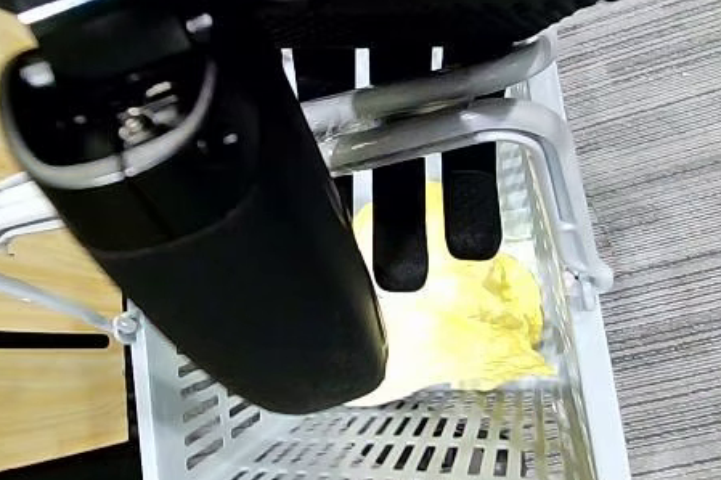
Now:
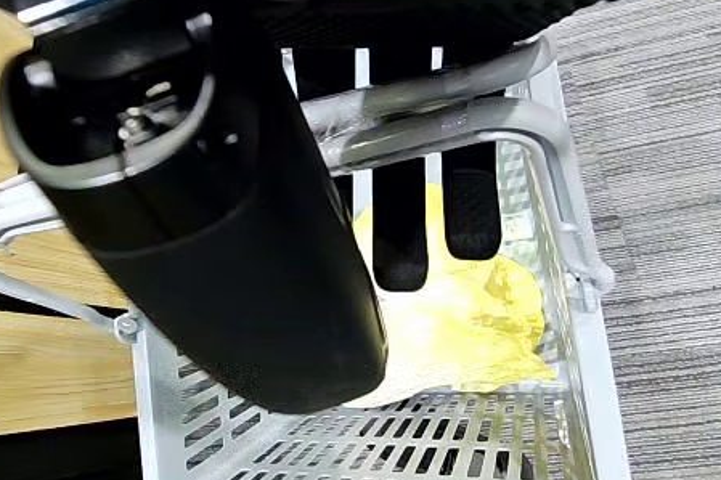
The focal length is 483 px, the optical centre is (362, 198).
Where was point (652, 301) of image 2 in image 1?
[628, 276]
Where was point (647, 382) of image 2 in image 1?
[630, 358]
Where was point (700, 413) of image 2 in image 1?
[685, 384]
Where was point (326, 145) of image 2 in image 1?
moved
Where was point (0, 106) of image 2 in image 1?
on the gripper
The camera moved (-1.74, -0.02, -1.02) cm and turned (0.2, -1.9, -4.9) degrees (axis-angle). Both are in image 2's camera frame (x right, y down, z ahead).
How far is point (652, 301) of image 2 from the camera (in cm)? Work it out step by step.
In image 1: (628, 276)
Lens distortion: small
With the camera's turn undone = (628, 276) rotated by (-0.2, 1.9, 4.9) degrees = (642, 303)
Parallax in x = 642 − 652 = -10 px
Pixels from centre = 642 − 362 = 280 px
Depth = (focal length × move right − pixels from centre × move ahead) / parallax = (483 × (-1.74) − 280 × (-1.02)) / (-10) = (-840.42 − (-285.6)) / (-10) = -554.82 / (-10) = 55.5 cm
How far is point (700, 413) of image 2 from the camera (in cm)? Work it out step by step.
In image 1: (685, 384)
Lens distortion: small
With the camera's turn undone = (685, 384) rotated by (-0.2, 1.9, 4.9) degrees = (691, 418)
Parallax in x = 691 − 700 = -9 px, too small to triangulate
Estimated depth ≈ 51.6 cm
